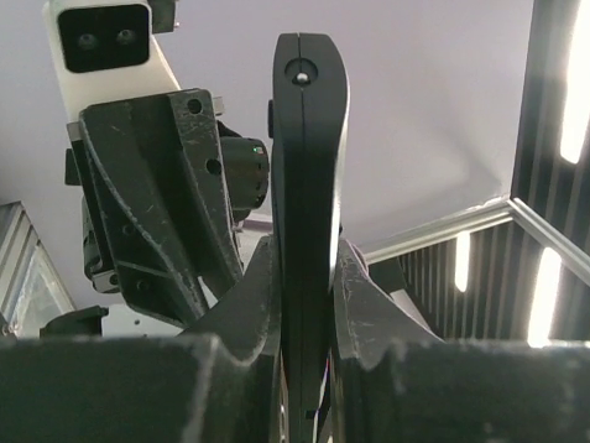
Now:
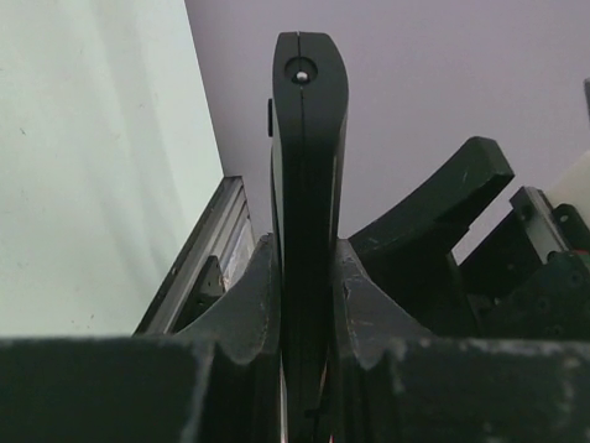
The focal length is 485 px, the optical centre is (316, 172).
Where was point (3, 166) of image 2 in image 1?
out of view
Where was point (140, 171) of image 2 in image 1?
out of view
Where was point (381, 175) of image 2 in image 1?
hidden
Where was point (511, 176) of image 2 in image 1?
moved
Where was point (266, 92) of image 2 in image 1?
[27, 109]
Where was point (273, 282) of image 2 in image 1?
on the gripper
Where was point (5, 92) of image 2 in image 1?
out of view
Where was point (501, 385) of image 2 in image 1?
on the gripper
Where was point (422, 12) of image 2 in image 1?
[184, 11]
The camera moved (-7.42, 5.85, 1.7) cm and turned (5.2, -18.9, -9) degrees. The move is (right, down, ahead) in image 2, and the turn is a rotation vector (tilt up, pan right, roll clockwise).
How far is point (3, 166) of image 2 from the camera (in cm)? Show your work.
Match in image 1: out of view, so can't triangulate
Depth by eye ≈ 30.1 cm
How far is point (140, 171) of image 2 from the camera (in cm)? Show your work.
Match in image 1: out of view, so can't triangulate
Depth by eye ≈ 48.1 cm
